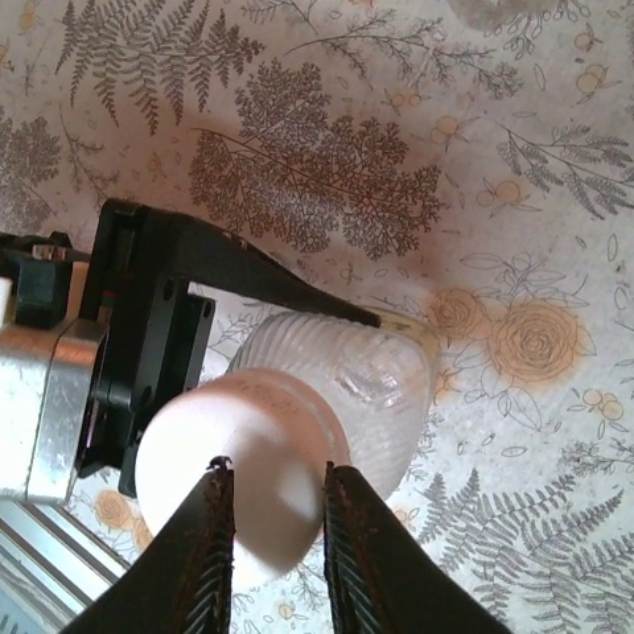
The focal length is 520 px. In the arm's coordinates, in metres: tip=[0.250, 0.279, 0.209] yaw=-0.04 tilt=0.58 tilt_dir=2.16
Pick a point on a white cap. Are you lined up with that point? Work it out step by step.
White cap: at (263, 419)
Where the gripper would land: (280, 494)
Gap right in the image ~ -0.003 m
Gap up in the image ~ 0.014 m
Image right, in the arm's axes = (cos(yaw), sin(yaw)) = (cos(-0.04), sin(-0.04)) = (0.999, -0.040)
Image up, in the arm's axes = (-sin(yaw), cos(yaw)) = (0.040, 0.999)
Move = gap right * image right + gap up * image up = -0.003 * (0.999, -0.040) + 0.014 * (0.040, 0.999) = (-0.002, 0.014) m
Goal = tip + move = (0.250, 0.279) + (-0.002, 0.014) = (0.248, 0.293) m
Length of the move = sqrt((-0.002)**2 + 0.014**2) = 0.014 m
Lined up (within 0.02 m)? 0.014 < 0.02, so yes
